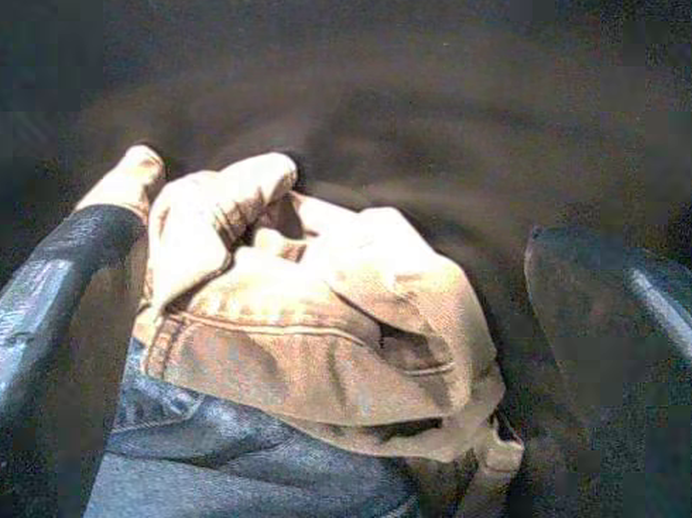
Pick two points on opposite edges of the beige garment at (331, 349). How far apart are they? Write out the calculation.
Real size ≈ 8.7 cm
Opposite edges: (301, 429), (384, 209)
Size in the image = √((384 - 301)² + (429 - 209)²) = 235 px
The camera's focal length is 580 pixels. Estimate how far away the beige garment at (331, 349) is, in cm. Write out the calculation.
Distance from the camera = focal length × real size / size in the image = 580 × 8.7 / 235 = 21.5 cm
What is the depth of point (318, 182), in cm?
23.5
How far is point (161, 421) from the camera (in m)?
0.208
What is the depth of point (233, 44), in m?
0.190
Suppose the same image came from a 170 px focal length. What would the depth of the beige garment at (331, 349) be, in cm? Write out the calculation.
Distance from the camera = focal length × real size / size in the image = 170 × 8.7 / 235 = 6.3 cm
